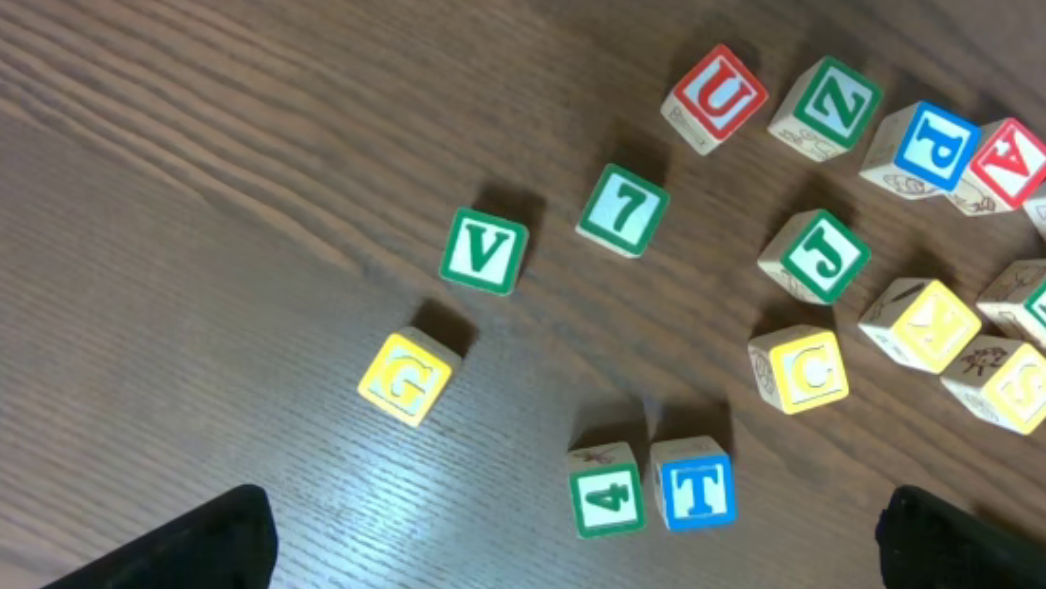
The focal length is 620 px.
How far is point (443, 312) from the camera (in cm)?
28.6
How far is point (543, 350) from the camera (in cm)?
28.8
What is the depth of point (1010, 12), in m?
0.28
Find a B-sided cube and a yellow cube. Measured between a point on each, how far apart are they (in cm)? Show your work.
B-sided cube: at (712, 101), depth: about 25.5 cm
Yellow cube: at (412, 367), depth: about 25.6 cm
Difference across the image: about 16.6 cm
Depth difference = 25.6 - 25.5 = 0.1 cm
Distance = sqrt(difference across the image^2 + depth difference^2) = sqrt(16.6^2 + 0.1^2) = 16.6 cm
